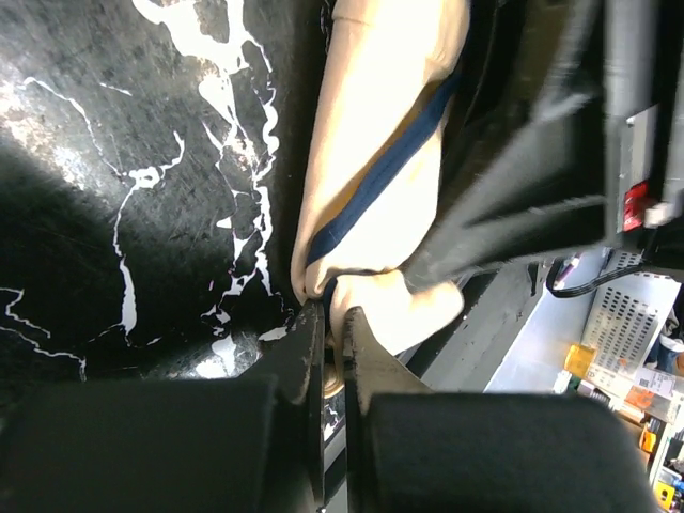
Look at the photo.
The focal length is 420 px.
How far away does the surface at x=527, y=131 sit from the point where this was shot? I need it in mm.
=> 128 mm
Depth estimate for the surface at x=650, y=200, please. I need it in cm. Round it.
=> 14 cm
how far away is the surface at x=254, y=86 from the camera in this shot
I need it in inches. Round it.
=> 4 in
